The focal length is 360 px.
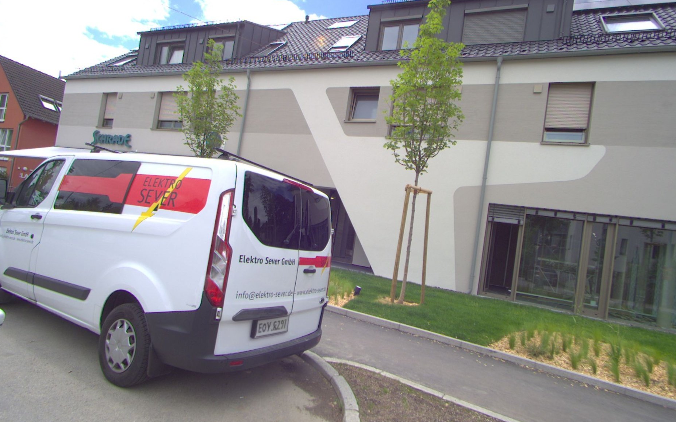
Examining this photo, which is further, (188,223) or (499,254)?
(499,254)

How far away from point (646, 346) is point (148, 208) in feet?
24.9

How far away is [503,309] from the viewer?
25.9 feet

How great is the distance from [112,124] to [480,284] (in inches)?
701

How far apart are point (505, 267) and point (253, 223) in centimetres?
1456

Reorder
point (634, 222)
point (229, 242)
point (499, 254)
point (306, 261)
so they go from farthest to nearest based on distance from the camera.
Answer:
point (499, 254) → point (634, 222) → point (306, 261) → point (229, 242)

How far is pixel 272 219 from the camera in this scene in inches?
183

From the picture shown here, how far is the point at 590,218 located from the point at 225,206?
10.3 m

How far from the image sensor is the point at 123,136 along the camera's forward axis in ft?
57.1

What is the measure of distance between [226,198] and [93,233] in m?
1.55

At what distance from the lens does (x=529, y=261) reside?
33.5 ft

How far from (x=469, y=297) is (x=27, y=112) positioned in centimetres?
3122

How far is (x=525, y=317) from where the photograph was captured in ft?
23.5

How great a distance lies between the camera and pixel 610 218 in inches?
372

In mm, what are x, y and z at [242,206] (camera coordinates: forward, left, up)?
(2866, 757, 30)

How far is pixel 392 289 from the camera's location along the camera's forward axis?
859 cm

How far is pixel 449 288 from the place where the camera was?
10.8 meters

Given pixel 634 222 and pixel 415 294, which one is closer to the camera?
pixel 415 294

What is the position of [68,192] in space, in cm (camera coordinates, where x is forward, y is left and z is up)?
(386, 285, 18)

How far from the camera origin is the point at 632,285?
13260mm

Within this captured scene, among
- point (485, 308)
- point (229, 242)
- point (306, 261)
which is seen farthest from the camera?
point (485, 308)

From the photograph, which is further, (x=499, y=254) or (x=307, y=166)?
(x=499, y=254)

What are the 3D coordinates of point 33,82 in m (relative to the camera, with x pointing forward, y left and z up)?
(28.51, 23.56, 9.56)
